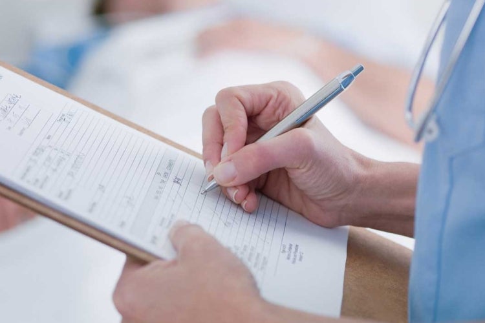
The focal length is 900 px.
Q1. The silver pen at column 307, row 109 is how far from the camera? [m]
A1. 0.561 m.

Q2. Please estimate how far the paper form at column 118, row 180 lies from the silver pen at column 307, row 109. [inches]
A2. 5.0 in.

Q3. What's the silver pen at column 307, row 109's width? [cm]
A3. 1.0 cm.

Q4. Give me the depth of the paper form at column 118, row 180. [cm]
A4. 51.4 cm.

